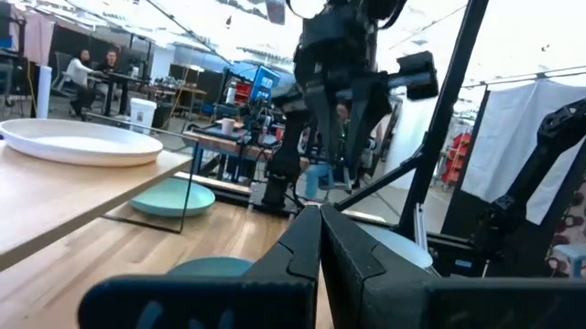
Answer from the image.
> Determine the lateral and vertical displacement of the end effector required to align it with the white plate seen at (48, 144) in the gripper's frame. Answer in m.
To center the white plate seen at (48, 144) on the tool axis, the gripper moves 0.287 m to the left and 0.033 m down.
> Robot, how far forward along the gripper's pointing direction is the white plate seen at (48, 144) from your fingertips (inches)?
It's 8.6 in.
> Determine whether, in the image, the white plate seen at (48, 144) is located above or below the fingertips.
In the image, the white plate seen at (48, 144) is above the fingertips.
